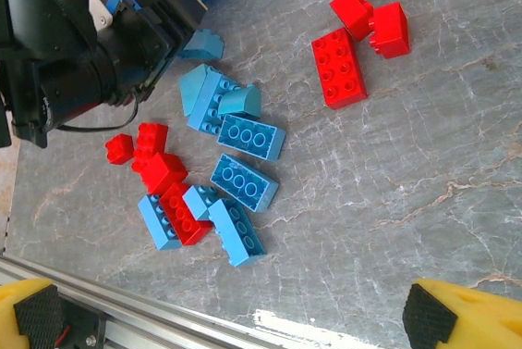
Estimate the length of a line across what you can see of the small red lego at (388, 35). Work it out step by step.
Physical size ~ 4.1 cm
Edges: (385, 5), (391, 57)
Apparent size = sqrt((391 - 385)**2 + (57 - 5)**2) = 52 px
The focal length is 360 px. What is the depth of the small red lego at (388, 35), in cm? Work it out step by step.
Distance from the camera = focal length * physical size / apparent size = 360 * 4.1 / 52 = 28.4 cm
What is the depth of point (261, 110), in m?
0.375
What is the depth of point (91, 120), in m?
0.559
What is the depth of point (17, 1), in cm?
21.3
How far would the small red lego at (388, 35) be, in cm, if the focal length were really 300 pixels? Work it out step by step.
Distance from the camera = focal length * physical size / apparent size = 300 * 4.1 / 52 = 23.7 cm
